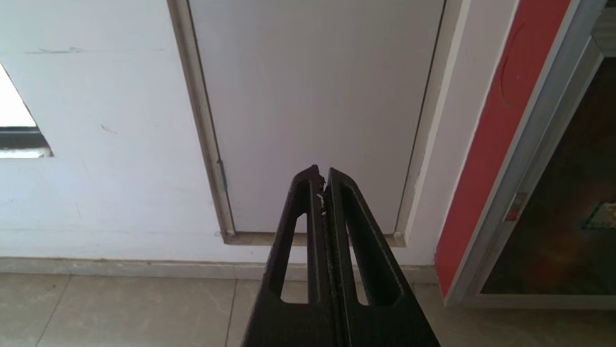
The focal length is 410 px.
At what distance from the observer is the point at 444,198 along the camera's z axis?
111.3cm

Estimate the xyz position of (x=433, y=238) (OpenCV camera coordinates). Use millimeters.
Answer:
(373, 193, 1226)

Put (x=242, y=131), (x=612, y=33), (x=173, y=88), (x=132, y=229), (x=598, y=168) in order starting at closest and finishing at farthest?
(x=612, y=33) < (x=598, y=168) < (x=173, y=88) < (x=242, y=131) < (x=132, y=229)

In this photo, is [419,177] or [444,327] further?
[444,327]

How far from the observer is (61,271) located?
1.389 m

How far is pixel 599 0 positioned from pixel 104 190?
115.4 centimetres

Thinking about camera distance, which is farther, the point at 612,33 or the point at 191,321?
the point at 191,321

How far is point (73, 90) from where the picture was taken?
0.923 metres

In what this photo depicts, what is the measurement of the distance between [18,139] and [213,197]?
549mm

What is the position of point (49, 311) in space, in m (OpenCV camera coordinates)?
(-0.865, 0.461, 1.302)

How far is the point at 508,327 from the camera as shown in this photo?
124.8cm

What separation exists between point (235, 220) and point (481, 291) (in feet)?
2.376

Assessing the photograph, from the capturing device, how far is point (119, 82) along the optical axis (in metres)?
0.905

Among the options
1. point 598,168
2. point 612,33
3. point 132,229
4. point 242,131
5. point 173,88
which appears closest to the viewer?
point 612,33

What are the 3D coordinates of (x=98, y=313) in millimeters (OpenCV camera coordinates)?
(-694, 461, 1295)

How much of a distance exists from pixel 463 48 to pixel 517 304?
72.1 centimetres

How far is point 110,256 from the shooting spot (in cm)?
134.5

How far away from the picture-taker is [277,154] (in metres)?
1.077

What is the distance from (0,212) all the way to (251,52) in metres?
0.975

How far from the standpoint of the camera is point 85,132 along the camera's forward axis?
3.286ft

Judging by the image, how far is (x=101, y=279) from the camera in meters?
1.391

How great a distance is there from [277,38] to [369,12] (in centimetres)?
19.2

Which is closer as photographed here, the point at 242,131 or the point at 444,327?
the point at 242,131
